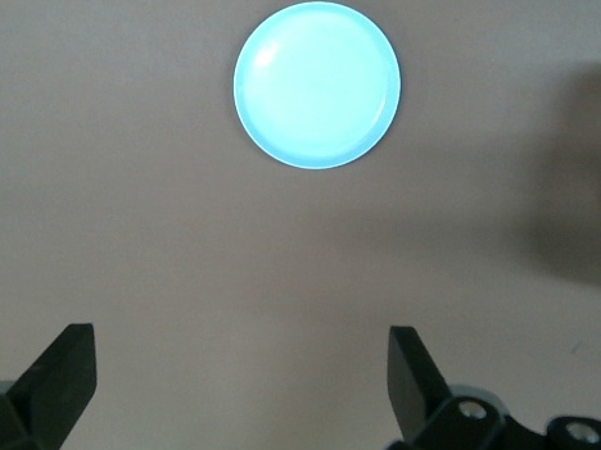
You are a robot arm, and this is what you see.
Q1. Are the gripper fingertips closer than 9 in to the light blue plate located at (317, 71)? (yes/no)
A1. no

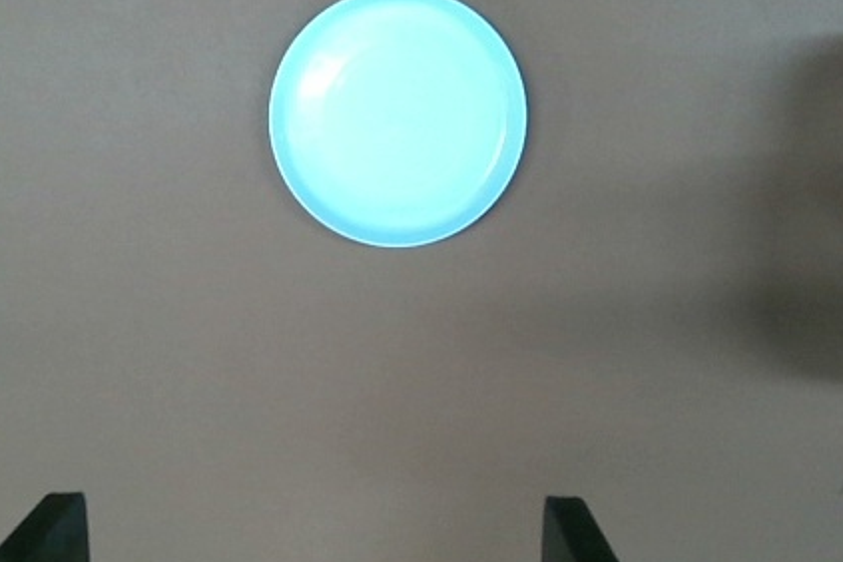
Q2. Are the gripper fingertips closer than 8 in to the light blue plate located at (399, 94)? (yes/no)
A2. no

